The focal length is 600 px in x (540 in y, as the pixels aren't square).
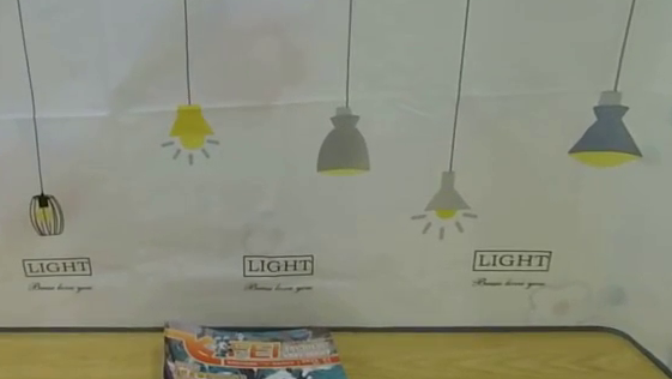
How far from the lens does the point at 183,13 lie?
25.72 inches

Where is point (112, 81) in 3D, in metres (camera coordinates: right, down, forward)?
(-0.256, -0.140, 0.661)

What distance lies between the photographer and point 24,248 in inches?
28.28

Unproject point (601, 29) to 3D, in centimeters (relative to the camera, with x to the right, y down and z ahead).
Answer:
(27.9, -19.6, 76.2)

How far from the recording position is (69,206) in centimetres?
70.7

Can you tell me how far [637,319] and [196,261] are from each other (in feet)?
1.749

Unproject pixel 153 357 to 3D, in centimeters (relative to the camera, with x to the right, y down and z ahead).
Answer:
(-23.0, 24.1, 75.1)

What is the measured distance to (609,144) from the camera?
80.7 centimetres

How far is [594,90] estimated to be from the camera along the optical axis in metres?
0.792

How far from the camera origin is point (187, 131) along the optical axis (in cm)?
70.6

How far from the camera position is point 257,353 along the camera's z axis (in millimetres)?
751

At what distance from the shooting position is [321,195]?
2.556ft

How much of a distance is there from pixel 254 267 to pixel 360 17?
0.364m

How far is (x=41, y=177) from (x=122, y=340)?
26.8 cm

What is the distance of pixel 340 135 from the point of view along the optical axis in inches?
29.73

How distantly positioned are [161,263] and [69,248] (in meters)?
0.123

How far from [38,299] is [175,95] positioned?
1.207 ft

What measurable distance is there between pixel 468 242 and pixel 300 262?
21.1 centimetres
